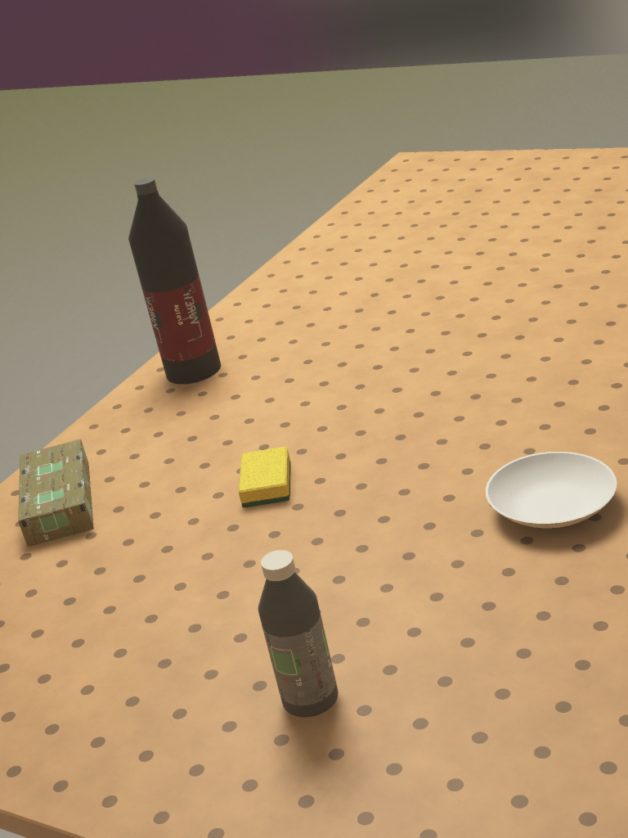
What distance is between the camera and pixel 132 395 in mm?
1850

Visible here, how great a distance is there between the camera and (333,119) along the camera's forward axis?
212.35 inches

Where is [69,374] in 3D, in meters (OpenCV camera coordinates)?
(-0.715, -0.131, 3.532)

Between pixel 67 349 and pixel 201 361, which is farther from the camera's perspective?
pixel 67 349

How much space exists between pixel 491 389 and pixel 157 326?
0.515m

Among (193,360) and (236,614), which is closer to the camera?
(236,614)

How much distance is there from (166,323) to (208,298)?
2.060 metres

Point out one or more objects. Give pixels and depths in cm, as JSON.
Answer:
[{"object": "sponge", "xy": [265, 477], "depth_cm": 151.8}]

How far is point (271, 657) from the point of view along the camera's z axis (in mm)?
1148

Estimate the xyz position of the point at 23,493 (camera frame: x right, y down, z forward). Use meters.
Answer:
(-0.377, 0.097, 1.564)

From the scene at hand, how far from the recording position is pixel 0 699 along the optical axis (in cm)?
127.5

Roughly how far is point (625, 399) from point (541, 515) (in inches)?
10.96

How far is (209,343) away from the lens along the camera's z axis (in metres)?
1.842

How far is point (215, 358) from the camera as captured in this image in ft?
6.103

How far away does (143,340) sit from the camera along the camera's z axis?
3.651m

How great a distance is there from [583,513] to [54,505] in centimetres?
65.3

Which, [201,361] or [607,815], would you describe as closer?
[607,815]

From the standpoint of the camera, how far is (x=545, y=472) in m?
1.436
